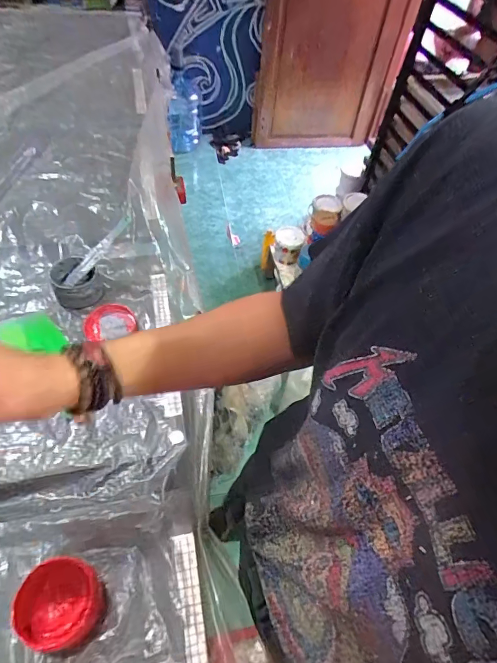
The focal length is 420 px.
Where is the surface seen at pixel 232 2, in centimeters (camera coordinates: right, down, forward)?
(-8.3, -167.6, 205.7)

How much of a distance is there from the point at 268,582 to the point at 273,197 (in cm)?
241.9

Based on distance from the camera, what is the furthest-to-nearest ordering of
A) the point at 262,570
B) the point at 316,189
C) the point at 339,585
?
the point at 316,189 → the point at 262,570 → the point at 339,585

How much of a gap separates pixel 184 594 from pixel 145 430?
0.234 meters

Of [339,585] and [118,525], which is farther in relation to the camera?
[118,525]

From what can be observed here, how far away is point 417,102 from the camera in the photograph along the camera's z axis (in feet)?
5.033

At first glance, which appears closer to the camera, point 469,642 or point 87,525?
point 469,642

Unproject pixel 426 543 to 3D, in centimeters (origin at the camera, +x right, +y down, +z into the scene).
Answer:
(9.2, 10.9, 22.0)

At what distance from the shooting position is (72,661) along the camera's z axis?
50.5 centimetres

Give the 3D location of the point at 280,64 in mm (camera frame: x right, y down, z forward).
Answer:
(188, -1586, 2414)

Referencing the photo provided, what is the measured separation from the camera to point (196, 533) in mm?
606

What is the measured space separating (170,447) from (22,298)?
0.435 meters

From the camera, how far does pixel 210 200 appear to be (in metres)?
2.374

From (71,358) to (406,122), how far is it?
1661 mm

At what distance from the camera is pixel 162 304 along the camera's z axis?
84.6 cm

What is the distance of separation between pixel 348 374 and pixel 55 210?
3.025 feet

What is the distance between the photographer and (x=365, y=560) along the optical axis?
0.864 ft

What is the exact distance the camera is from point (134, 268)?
88.9cm

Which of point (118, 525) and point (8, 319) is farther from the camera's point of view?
point (8, 319)

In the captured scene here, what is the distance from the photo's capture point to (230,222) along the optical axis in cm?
241.7

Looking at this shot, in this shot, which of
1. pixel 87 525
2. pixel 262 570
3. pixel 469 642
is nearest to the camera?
pixel 469 642

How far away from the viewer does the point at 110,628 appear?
1.728 feet

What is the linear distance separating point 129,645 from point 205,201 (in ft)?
7.121
